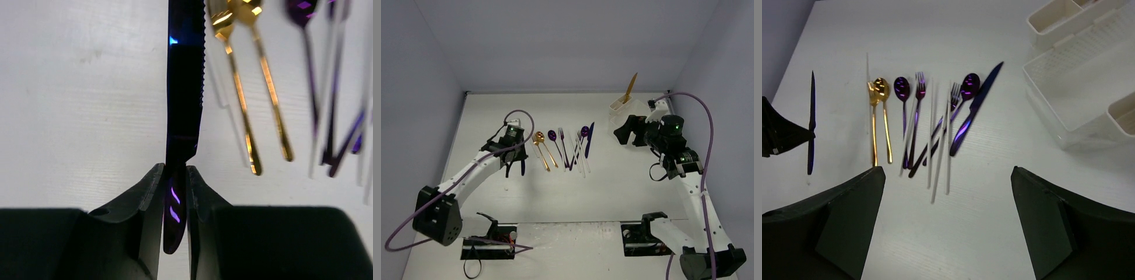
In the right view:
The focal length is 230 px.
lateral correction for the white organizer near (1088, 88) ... right
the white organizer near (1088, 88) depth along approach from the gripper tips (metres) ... 0.238
